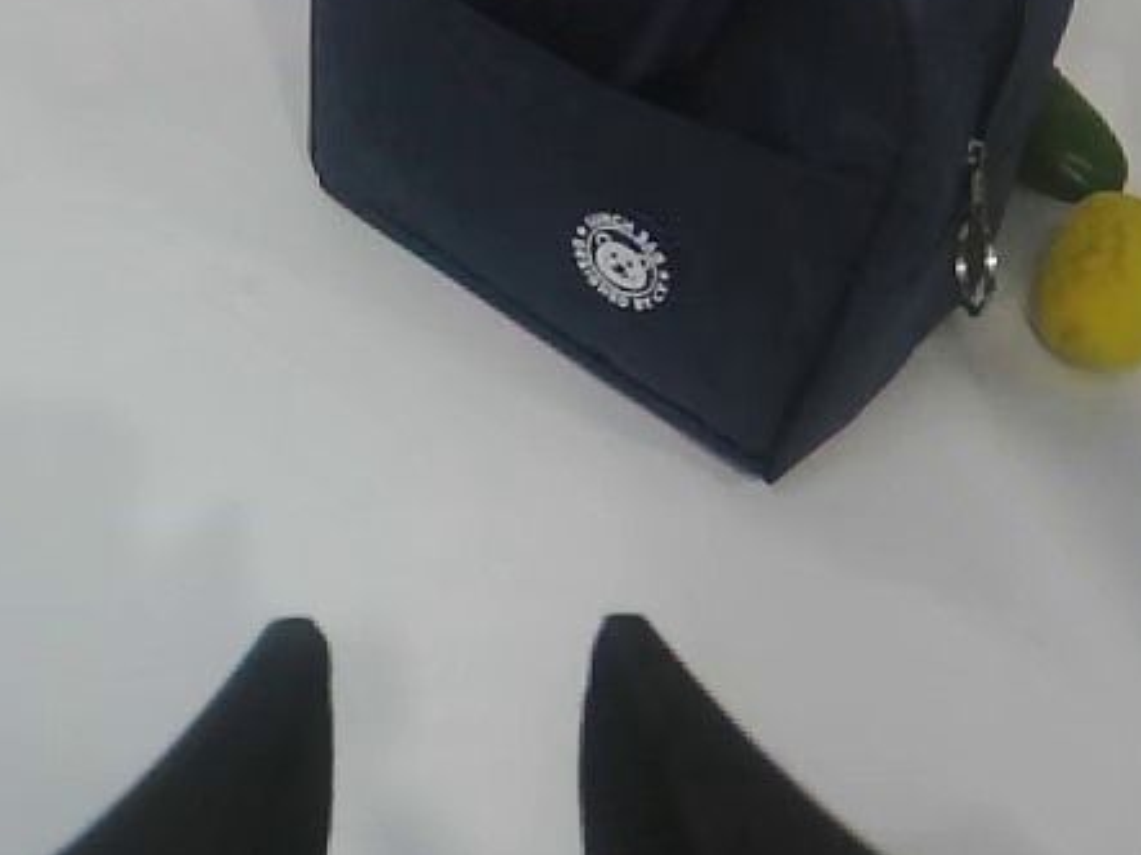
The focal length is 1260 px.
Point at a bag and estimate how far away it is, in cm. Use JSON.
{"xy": [717, 81], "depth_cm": 32.3}
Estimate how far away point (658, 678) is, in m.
0.103
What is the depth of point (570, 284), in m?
0.399
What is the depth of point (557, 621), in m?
0.378
